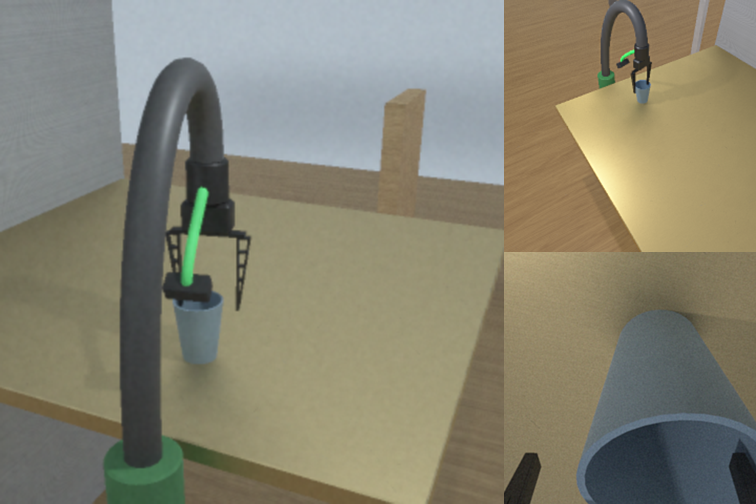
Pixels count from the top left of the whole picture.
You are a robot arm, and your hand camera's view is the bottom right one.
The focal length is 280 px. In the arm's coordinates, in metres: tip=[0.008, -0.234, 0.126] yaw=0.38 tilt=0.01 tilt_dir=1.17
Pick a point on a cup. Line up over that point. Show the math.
Cup: pixel (668, 452)
Spot straight below the gripper: (634, 355)
Gap right in the picture: about 0.017 m
Gap up in the picture: about -0.025 m
Picture right, in the arm's axes = (cos(yaw), sin(yaw)) = (cos(0.38), sin(0.38)) = (0.929, 0.371)
Picture up, in the arm's axes = (-sin(yaw), cos(yaw)) = (-0.371, 0.929)
Move = gap right * picture right + gap up * picture up = 0.017 * (0.929, 0.371) + (-0.025) * (-0.371, 0.929) = (0.025, -0.017) m
Target = tip + move = (0.008, -0.234) + (0.025, -0.017) = (0.033, -0.251) m
Length of the move = sqrt(0.025^2 + (-0.017)^2) = 0.030 m
Lined up before moving (within 0.02 m)? 0.030 >= 0.02, so no
